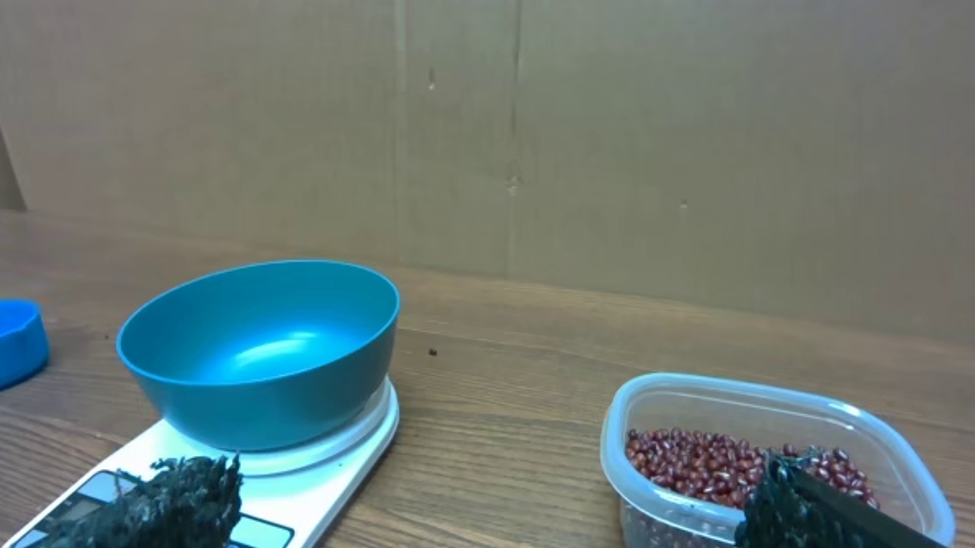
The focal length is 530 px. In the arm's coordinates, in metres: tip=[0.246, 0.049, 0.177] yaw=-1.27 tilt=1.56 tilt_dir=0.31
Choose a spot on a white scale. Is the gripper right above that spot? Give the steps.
White scale: pixel (301, 481)
Where the gripper would land: below the picture
Gap right in the picture ≈ -0.113 m
Gap up in the picture ≈ 0.163 m
Picture right, in the arm's axes = (cos(yaw), sin(yaw)) = (cos(-1.27), sin(-1.27)) = (0.296, -0.955)
Picture up, in the arm's axes = (-sin(yaw), cos(yaw)) = (0.955, 0.296)
Move = gap right × picture right + gap up × picture up = -0.113 × (0.296, -0.955) + 0.163 × (0.955, 0.296) = (0.122, 0.156) m
New position = tip + move = (0.246, 0.049) + (0.122, 0.156) = (0.368, 0.205) m
Length of the move = √(0.122² + 0.156²) = 0.198 m
Lined up (within 0.02 m)? 0.198 ≥ 0.02, so no
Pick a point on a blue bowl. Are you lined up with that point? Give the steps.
Blue bowl: pixel (254, 349)
Where the gripper would land: below the picture
Gap right in the picture ≈ -0.182 m
Gap up in the picture ≈ 0.269 m
Picture right, in the arm's axes = (cos(yaw), sin(yaw)) = (cos(-1.27), sin(-1.27)) = (0.296, -0.955)
Picture up, in the arm's axes = (-sin(yaw), cos(yaw)) = (0.955, 0.296)
Move = gap right × picture right + gap up × picture up = -0.182 × (0.296, -0.955) + 0.269 × (0.955, 0.296) = (0.203, 0.253) m
New position = tip + move = (0.246, 0.049) + (0.203, 0.253) = (0.449, 0.302) m
Length of the move = √(0.203² + 0.253²) = 0.324 m
Lined up (within 0.02 m)? 0.324 ≥ 0.02, so no
